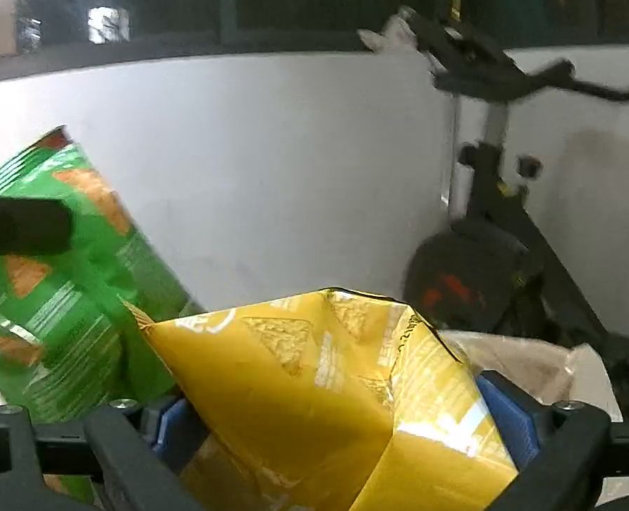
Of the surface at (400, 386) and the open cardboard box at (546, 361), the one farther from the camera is the open cardboard box at (546, 361).
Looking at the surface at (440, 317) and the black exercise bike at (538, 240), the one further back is the surface at (440, 317).
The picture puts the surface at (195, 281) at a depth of 1175 millimeters.
